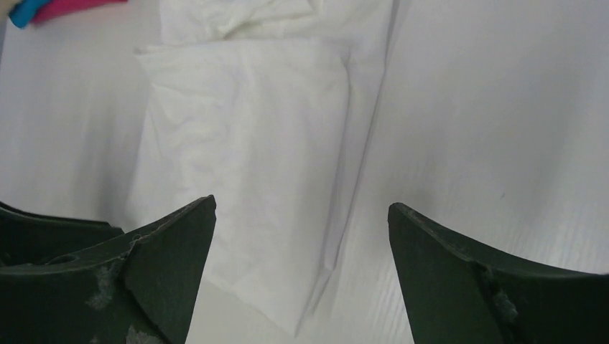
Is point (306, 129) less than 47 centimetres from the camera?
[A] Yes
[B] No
A
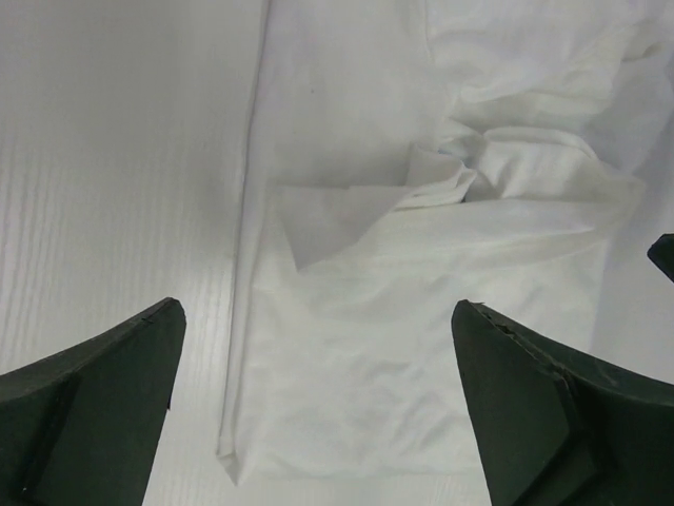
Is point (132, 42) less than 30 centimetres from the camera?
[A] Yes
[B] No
A
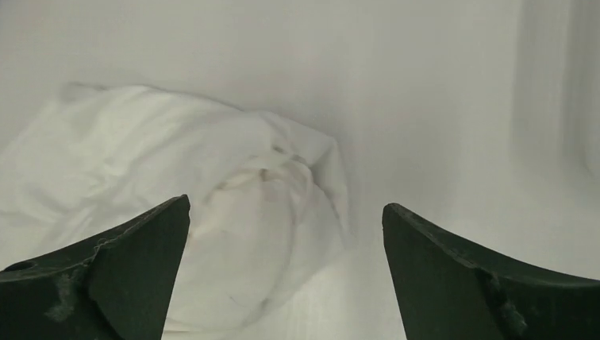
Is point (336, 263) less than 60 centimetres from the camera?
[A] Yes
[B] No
A
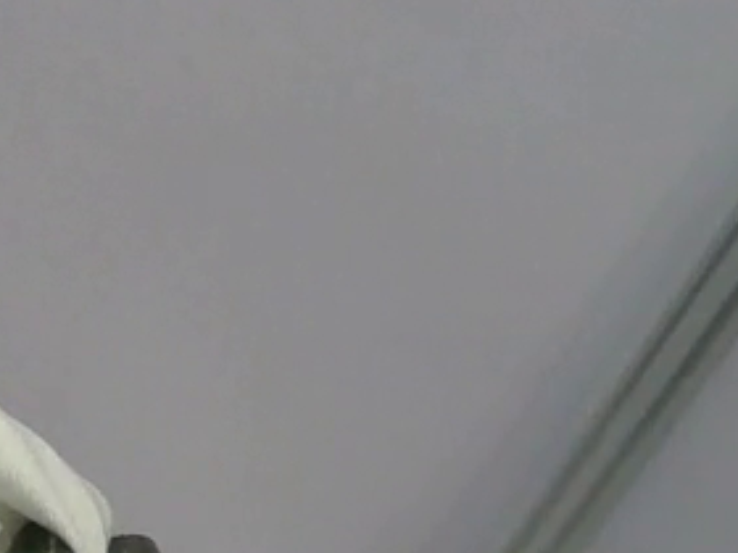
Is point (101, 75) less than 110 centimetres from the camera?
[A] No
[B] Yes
B
